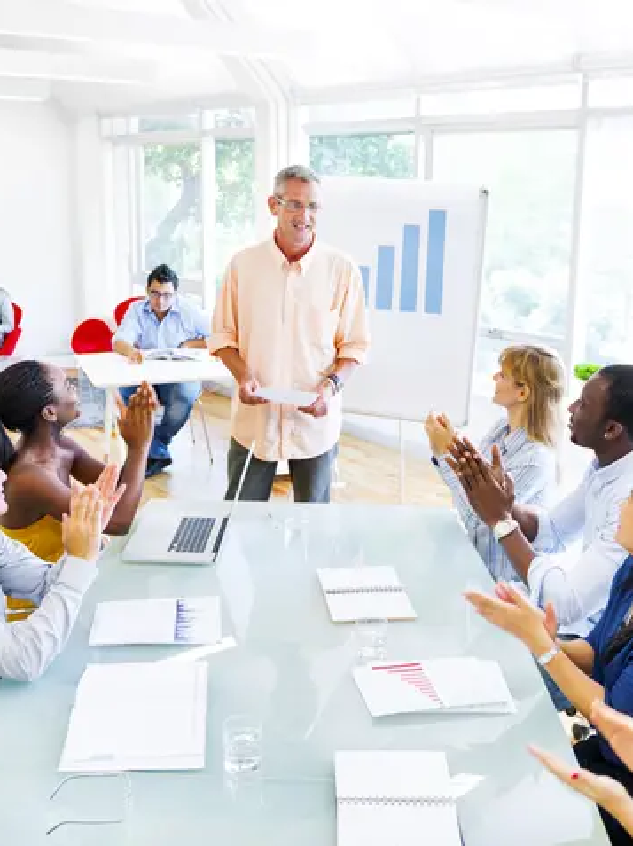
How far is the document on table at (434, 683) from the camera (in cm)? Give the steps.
Edges: (358, 689), (506, 684)
Physical size ≈ 29.8 cm
Apparent size = √((506 - 358)² + (689 - 684)²) = 148 px
Focal length ≈ 960 px
Depth = focal length · physical size / apparent size = 960 · 29.8 / 148 = 193.3 cm
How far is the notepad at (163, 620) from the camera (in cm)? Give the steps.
Edges: (90, 626), (221, 620)
Physical size ≈ 30.1 cm
Apparent size = √((221 - 90)² + (626 - 620)²) = 131 px
Depth = focal length · physical size / apparent size = 960 · 30.1 / 131 = 220.6 cm
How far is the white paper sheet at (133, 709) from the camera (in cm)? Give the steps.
Edges: (69, 716), (207, 716)
Physical size ≈ 25.9 cm
Apparent size = 207 - 69 = 138 px
Depth = focal length · physical size / apparent size = 960 · 25.9 / 138 = 180.2 cm
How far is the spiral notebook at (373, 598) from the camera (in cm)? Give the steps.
Edges: (323, 596), (407, 593)
Physical size ≈ 20.8 cm
Apparent size = √((407 - 323)² + (596 - 593)²) = 84 px
Depth = focal length · physical size / apparent size = 960 · 20.8 / 84 = 237.7 cm
